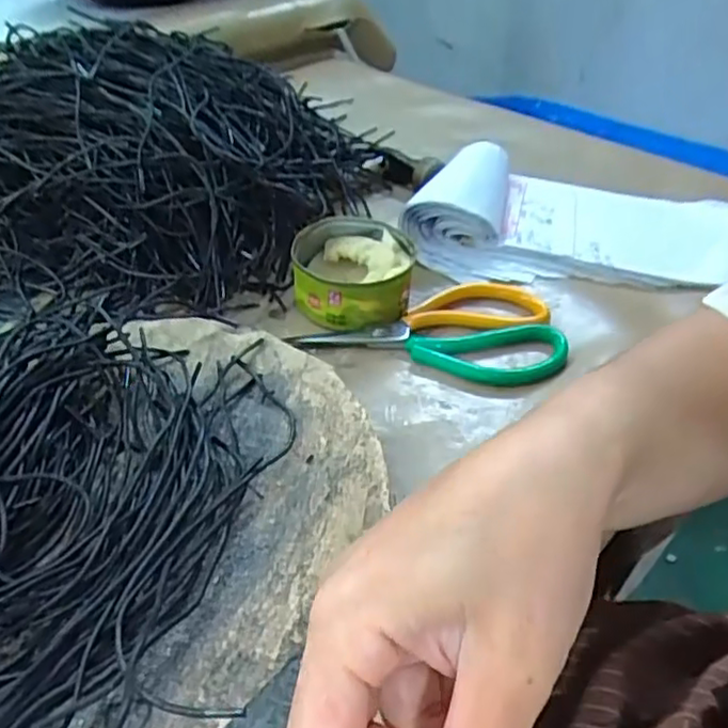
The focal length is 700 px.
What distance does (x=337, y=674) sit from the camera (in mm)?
178

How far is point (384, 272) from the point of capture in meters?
0.455

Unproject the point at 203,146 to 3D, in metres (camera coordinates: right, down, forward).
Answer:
(-0.100, -0.136, 0.435)

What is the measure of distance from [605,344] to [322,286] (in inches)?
7.29

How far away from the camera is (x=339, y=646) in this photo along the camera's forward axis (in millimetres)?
179

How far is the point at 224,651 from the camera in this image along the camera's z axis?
0.926ft

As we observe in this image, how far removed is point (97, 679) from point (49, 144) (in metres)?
0.336

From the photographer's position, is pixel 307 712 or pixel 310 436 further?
pixel 310 436

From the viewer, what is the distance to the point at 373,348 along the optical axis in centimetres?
44.8

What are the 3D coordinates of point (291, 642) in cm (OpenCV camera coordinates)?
(-3.0, 11.4, 28.6)

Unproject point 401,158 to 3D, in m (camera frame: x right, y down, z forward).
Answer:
(0.032, -0.175, 0.593)

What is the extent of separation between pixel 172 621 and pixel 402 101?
23.33 inches

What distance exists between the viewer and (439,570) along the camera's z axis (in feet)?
0.589

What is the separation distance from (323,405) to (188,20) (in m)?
0.504

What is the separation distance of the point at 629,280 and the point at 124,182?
1.165 ft

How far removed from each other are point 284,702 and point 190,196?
30.3cm

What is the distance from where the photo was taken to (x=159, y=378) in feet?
1.245

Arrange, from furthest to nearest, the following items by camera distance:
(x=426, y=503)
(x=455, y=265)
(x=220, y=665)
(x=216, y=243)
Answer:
(x=455, y=265)
(x=216, y=243)
(x=220, y=665)
(x=426, y=503)

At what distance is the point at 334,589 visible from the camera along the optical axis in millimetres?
186

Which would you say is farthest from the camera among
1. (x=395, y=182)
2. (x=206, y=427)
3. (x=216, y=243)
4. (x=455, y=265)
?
(x=395, y=182)

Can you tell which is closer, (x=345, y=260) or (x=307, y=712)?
(x=307, y=712)

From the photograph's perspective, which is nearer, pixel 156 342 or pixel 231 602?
pixel 231 602

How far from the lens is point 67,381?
1.164 feet
